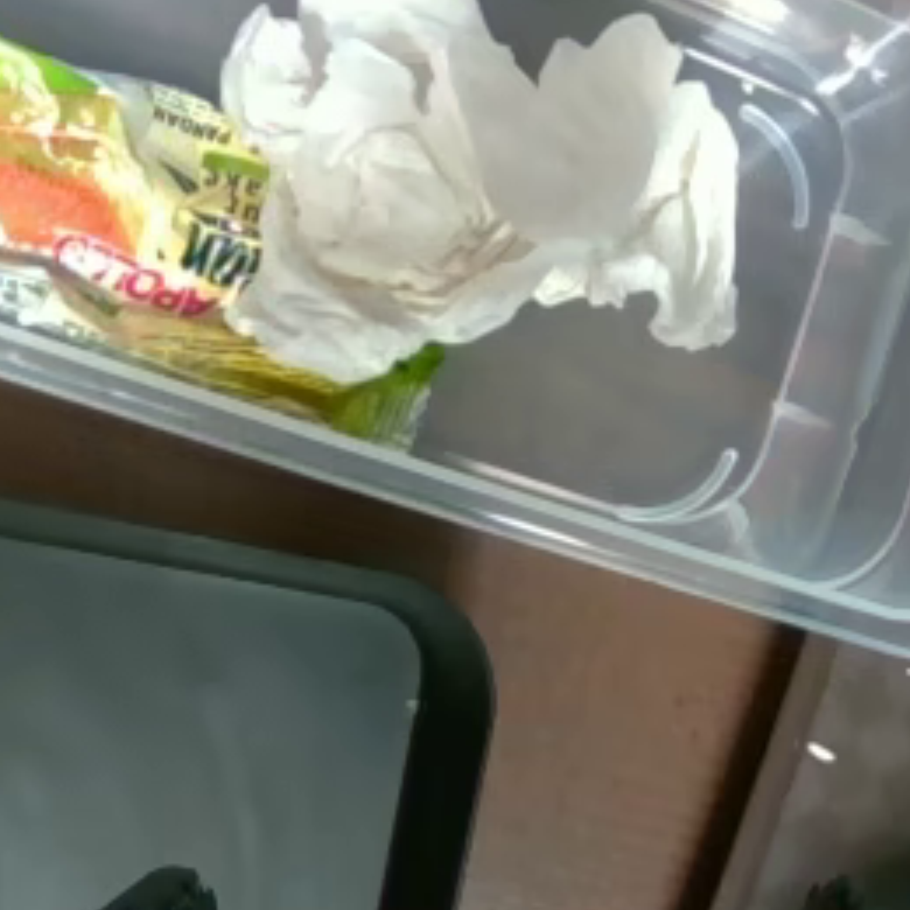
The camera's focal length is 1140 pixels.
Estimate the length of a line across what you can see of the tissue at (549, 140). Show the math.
Physical span ~ 9.2 cm
Edge pixels: (250, 140), (733, 140)
Apparent span = 733 - 250 = 483 px
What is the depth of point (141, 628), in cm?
24.5
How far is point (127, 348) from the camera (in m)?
0.227
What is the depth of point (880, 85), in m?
0.269
